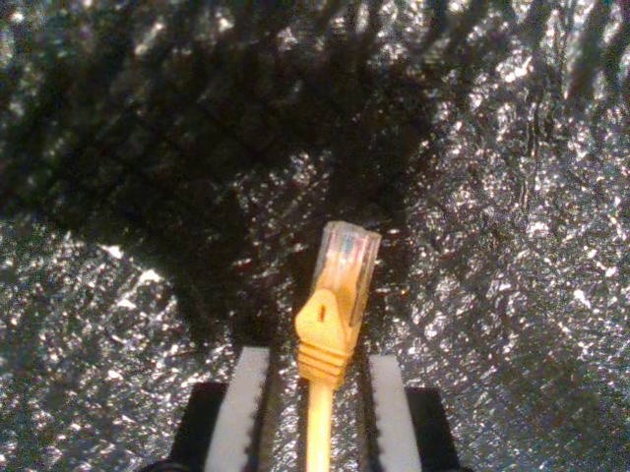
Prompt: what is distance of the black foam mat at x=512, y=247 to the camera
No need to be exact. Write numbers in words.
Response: six inches

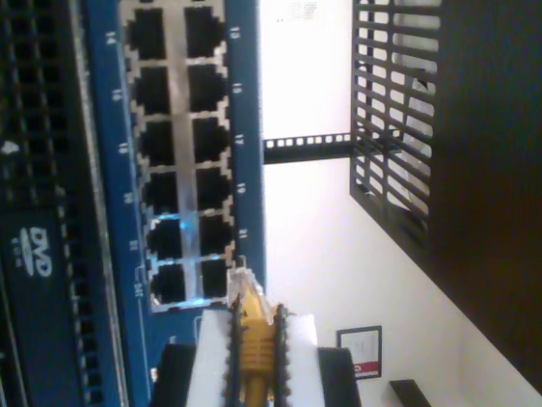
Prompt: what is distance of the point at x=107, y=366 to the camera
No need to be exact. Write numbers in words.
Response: seven inches

